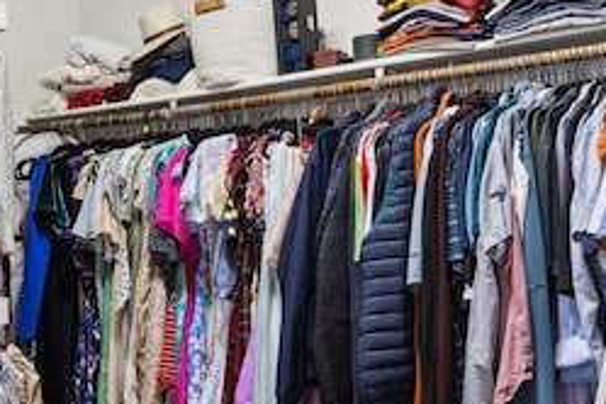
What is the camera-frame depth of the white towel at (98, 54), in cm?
321.7
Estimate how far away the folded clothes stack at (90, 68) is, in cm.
320.2
